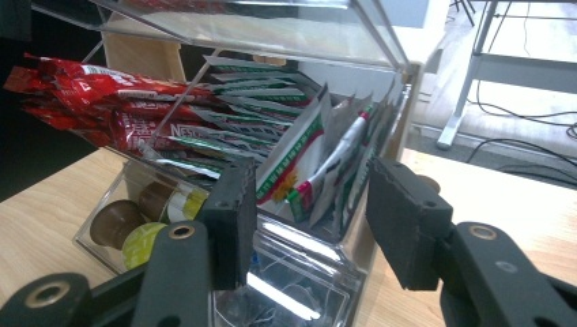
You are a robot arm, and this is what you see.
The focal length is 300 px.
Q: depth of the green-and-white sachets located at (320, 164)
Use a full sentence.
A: Looking through the camera, the green-and-white sachets located at (320, 164) is about 0.145 meters away.
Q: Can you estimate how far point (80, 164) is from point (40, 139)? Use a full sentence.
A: Between point (40, 139) and point (80, 164), the distance is 0.590 meters.
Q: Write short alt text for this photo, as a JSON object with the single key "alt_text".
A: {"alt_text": "A black gripper in front of an open clear-lidded organizer filled with red and green-and-white packets on a wooden table"}
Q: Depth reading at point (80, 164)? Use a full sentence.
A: The z-distance from the camera to point (80, 164) is 0.526 meters.
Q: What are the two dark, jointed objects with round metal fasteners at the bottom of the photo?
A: Gripper fingers
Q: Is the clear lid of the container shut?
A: No, it's open
